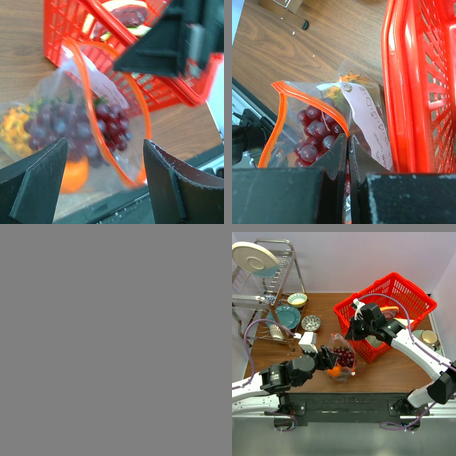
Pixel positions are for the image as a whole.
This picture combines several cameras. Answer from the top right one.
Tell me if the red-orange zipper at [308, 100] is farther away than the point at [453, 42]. no
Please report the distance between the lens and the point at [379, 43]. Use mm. 359mm
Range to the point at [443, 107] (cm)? 21.1cm
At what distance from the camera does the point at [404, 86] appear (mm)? 112mm
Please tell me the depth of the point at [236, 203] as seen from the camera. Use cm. 3.0cm
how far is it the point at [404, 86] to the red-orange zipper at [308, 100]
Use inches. 2.7in
